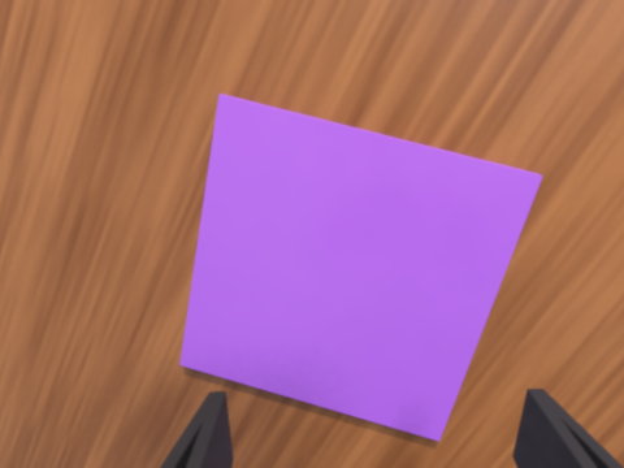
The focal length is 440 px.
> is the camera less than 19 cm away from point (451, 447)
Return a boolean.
True
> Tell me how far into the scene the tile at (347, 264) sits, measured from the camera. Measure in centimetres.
13.4 cm
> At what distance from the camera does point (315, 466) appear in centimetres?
16.3 cm
